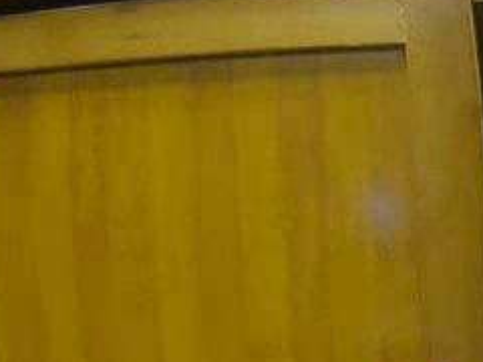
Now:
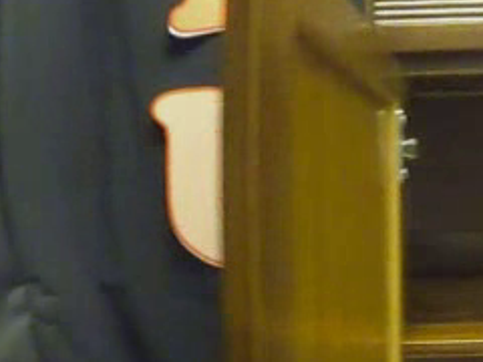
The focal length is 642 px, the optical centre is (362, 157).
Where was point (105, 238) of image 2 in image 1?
out of view
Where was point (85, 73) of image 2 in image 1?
out of view
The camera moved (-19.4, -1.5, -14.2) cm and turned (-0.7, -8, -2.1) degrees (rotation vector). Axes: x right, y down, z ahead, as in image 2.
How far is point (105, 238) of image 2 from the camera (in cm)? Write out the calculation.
Same point in image 1: out of view, so can't triangulate
Depth ~ 97.9 cm
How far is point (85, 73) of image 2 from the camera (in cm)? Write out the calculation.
Same point in image 1: out of view, so can't triangulate
Depth ~ 98.6 cm
